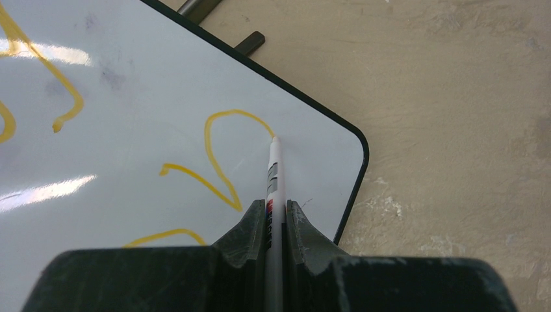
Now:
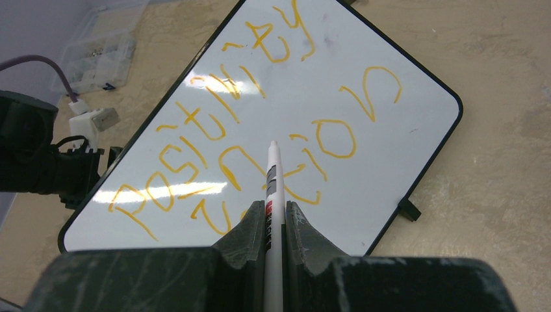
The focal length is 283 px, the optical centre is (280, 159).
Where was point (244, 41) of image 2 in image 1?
out of view
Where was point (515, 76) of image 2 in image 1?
[513, 64]
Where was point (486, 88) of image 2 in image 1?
[476, 86]
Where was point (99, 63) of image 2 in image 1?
out of view
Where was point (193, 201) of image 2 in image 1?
out of view
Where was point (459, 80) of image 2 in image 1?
[436, 78]
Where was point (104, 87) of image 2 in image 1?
out of view
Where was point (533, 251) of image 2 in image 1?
out of view
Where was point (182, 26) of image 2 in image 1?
out of view
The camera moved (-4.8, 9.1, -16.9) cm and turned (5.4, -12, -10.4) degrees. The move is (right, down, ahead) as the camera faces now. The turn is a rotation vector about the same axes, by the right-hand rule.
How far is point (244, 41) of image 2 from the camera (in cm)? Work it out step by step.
Match in image 1: out of view, so can't triangulate
Estimated depth: about 32.0 cm
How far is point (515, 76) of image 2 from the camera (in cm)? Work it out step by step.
Match in image 1: (513, 64)
Lens distortion: small
Without the rotation = (513, 64) rotated by (-5.4, 12, 10.4) degrees = (643, 132)
Shift in x = 643 - 515 = 128 px
Pixels from centre = 643 - 280 = 363 px
Depth = (focal length * move right - pixels from centre * move ahead) / shift = (283 * (-4.8) - 363 * (-16.9)) / 128 = (-1358.4 - (-6134.7)) / 128 = 4776.3 / 128 = 37.3 cm
